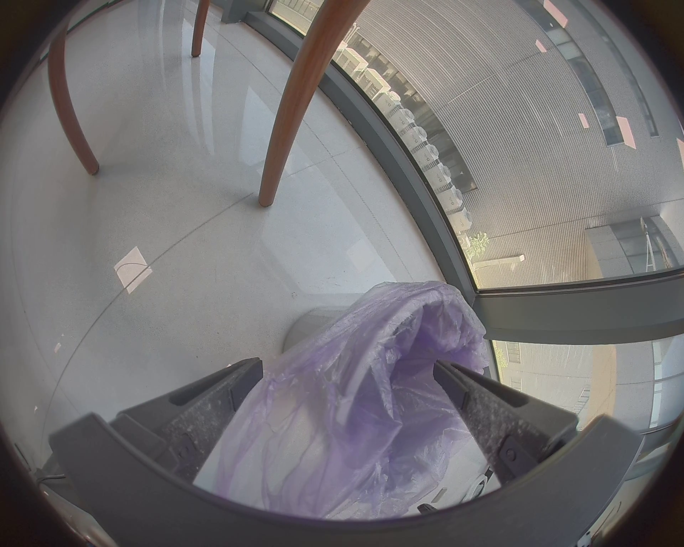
**which one is more distant the spot at column 311, row 300 or the spot at column 213, row 353
A. the spot at column 311, row 300
B. the spot at column 213, row 353**
A

**which one is more distant the spot at column 331, row 140 or the spot at column 224, row 330
A. the spot at column 224, row 330
B. the spot at column 331, row 140**
B

**which one is more distant the spot at column 263, row 212 or the spot at column 191, row 264
A. the spot at column 263, row 212
B. the spot at column 191, row 264**
A

**Estimate depth: the spot at column 353, row 134.
A. 179.4 cm
B. 42.8 cm
C. 87.7 cm
D. 367.1 cm**
B

**What is the true 3D distance from the spot at column 191, row 264 to the spot at column 224, row 330?
A. 20.7 cm
B. 11.9 cm
C. 3.9 cm
D. 6.8 cm**
B

